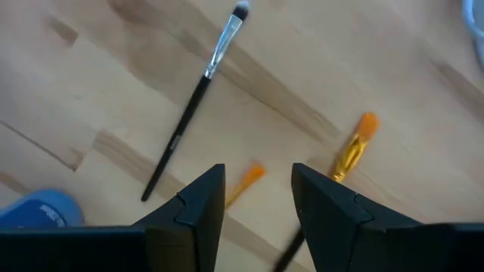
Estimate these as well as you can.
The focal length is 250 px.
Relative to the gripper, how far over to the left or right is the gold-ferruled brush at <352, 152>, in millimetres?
68 mm to the right, roughly.

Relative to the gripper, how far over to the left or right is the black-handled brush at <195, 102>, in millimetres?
41 mm to the left, roughly.

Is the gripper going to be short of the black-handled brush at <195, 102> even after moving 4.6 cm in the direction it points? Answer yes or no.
Yes

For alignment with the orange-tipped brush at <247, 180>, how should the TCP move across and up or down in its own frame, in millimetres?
You'd move 5 mm to the left and 42 mm down.

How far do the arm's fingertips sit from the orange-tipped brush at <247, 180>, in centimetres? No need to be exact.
About 8 cm from the orange-tipped brush at <247, 180>.

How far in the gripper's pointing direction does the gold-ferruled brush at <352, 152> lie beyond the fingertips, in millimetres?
60 mm forward.

